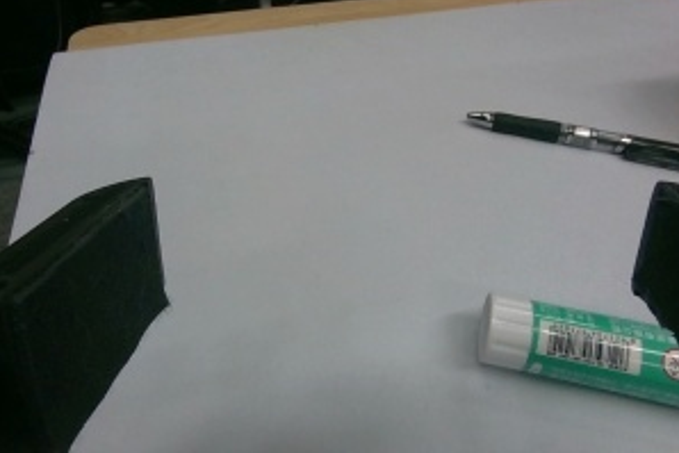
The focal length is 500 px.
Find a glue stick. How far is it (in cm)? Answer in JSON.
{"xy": [618, 356], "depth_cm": 16.2}
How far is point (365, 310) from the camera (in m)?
0.198
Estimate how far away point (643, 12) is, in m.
0.459
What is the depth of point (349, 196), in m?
0.251
